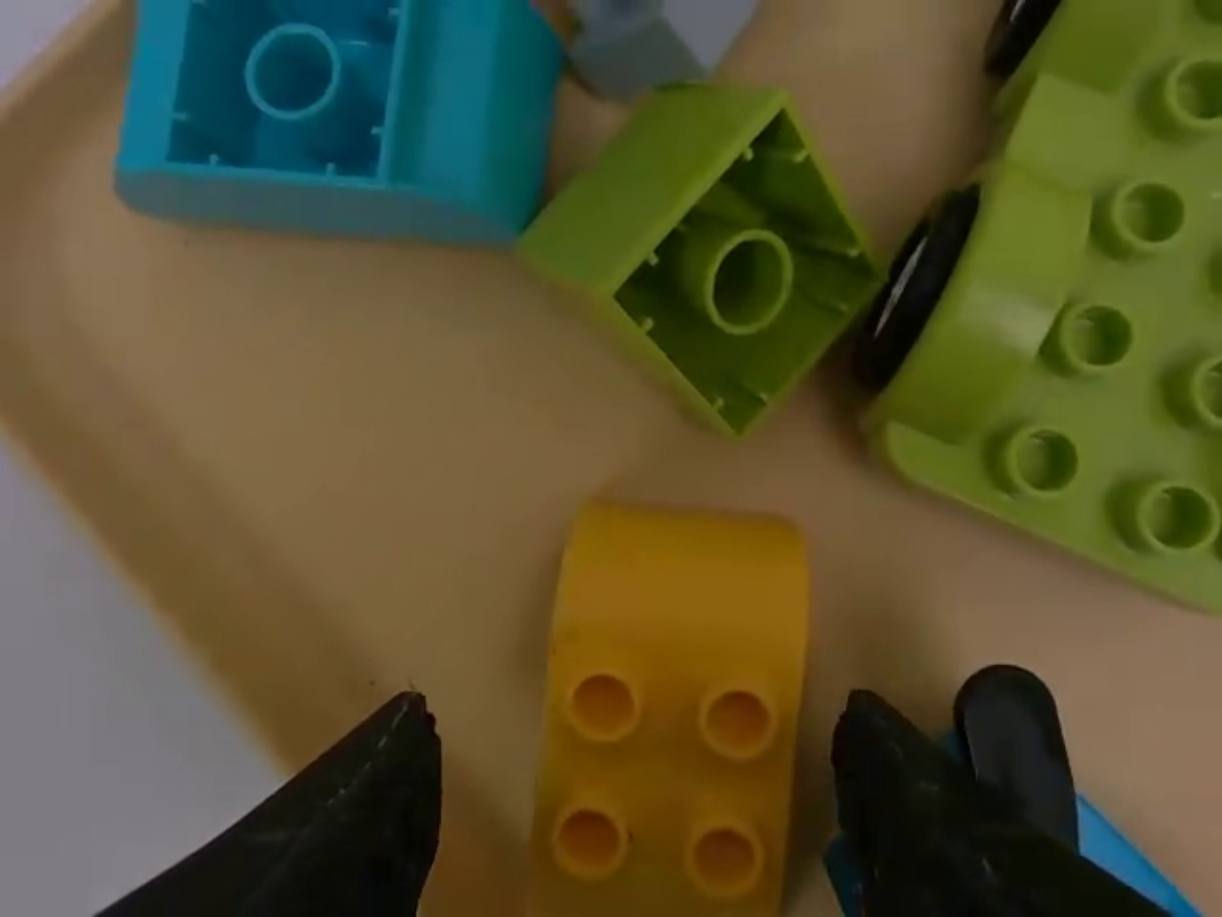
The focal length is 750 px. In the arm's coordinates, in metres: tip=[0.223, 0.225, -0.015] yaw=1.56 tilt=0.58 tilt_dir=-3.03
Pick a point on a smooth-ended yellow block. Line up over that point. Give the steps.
Smooth-ended yellow block: at (678, 619)
Spot straight below the gripper: (631, 736)
Offset right in the picture ≈ 0.006 m
Offset up in the picture ≈ 0.015 m
Picture right, in the arm's axes = (cos(yaw), sin(yaw)) = (cos(1.56), sin(1.56)) = (0.011, 1.000)
Picture up, in the arm's axes = (-sin(yaw), cos(yaw)) = (-1.000, 0.011)
Move = offset right × picture right + offset up × picture up = 0.006 × (0.011, 1.000) + 0.015 × (-1.000, 0.011) = (-0.015, 0.006) m
Target = tip + move = (0.223, 0.225) + (-0.015, 0.006) = (0.208, 0.231) m
Length of the move = √((-0.015)² + 0.006²) = 0.016 m
Lined up before the move (within 0.02 m)? 0.016 < 0.02, so yes
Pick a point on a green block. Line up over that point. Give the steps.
Green block: at (716, 258)
Spot straight below the gripper: (631, 736)
Offset right in the picture ≈ 0.011 m
Offset up in the picture ≈ 0.059 m
Picture right, in the arm's axes = (cos(yaw), sin(yaw)) = (cos(1.56), sin(1.56)) = (0.011, 1.000)
Picture up, in the arm's axes = (-sin(yaw), cos(yaw)) = (-1.000, 0.011)
Move = offset right × picture right + offset up × picture up = 0.011 × (0.011, 1.000) + 0.059 × (-1.000, 0.011) = (-0.059, 0.012) m
Target = tip + move = (0.223, 0.225) + (-0.059, 0.012) = (0.164, 0.237) m
Length of the move = √((-0.059)² + 0.012²) = 0.060 m
Lined up before the move (within 0.02 m)? 0.060 ≥ 0.02, so no
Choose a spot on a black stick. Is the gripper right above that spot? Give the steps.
Black stick: at (1016, 747)
Spot straight below the gripper: (631, 736)
Offset right in the picture ≈ 0.045 m
Offset up in the picture ≈ 0.000 m
Picture right, in the arm's axes = (cos(yaw), sin(yaw)) = (cos(1.56), sin(1.56)) = (0.011, 1.000)
Picture up, in the arm's axes = (-sin(yaw), cos(yaw)) = (-1.000, 0.011)
Move = offset right × picture right + offset up × picture up = 0.045 × (0.011, 1.000) + 0.000 × (-1.000, 0.011) = (0.000, 0.045) m
Target = tip + move = (0.223, 0.225) + (0.000, 0.045) = (0.223, 0.270) m
Length of the move = √(0.000² + 0.045²) = 0.045 m
Lined up (within 0.02 m)? 0.045 ≥ 0.02, so no
